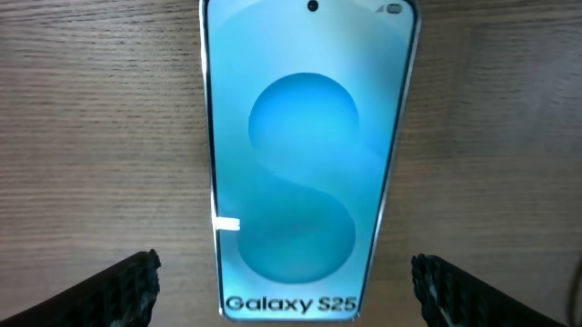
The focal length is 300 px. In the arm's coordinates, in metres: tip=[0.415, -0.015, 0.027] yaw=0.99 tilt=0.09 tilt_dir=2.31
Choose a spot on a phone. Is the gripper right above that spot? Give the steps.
Phone: pixel (284, 267)
Where the gripper would land: (287, 220)
Offset right in the image ≈ -0.001 m
Offset up in the image ≈ -0.026 m
Image right, in the arm's axes = (cos(yaw), sin(yaw)) = (cos(0.99), sin(0.99)) = (0.549, 0.836)
Image up, in the arm's axes = (-sin(yaw), cos(yaw)) = (-0.836, 0.549)
Move = offset right × image right + offset up × image up = -0.001 × (0.549, 0.836) + (-0.026) × (-0.836, 0.549) = (0.021, -0.015) m
Goal = tip + move = (0.415, -0.015) + (0.021, -0.015) = (0.436, -0.030) m
Distance to move = √(0.021² + (-0.015)²) = 0.026 m
Lined up (within 0.02 m)? 0.026 ≥ 0.02, so no
